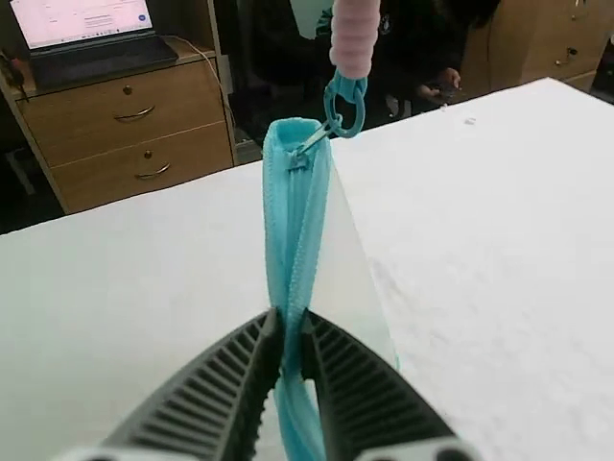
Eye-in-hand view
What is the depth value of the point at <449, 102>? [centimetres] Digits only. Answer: 147.4
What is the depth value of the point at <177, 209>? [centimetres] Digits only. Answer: 48.2
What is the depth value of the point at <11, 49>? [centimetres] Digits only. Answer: 109.1
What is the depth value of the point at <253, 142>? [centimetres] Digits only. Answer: 205.7
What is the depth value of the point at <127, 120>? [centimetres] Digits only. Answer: 117.3
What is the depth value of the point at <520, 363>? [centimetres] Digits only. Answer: 32.4
